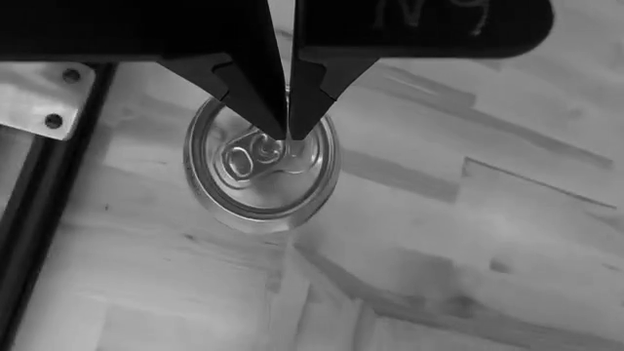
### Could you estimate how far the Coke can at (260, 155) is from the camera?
12.4cm.

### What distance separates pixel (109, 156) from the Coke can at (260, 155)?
15.1cm.

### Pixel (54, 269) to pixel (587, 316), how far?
42.2cm.

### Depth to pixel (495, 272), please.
26.5cm.

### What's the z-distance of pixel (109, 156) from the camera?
21.6cm.

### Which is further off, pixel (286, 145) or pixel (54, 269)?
Pixel (54, 269).

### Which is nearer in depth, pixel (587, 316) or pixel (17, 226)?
Pixel (17, 226).

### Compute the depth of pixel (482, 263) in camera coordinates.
26.3cm.

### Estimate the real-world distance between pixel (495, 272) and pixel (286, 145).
23.5cm.

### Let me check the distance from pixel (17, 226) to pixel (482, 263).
32.9cm.

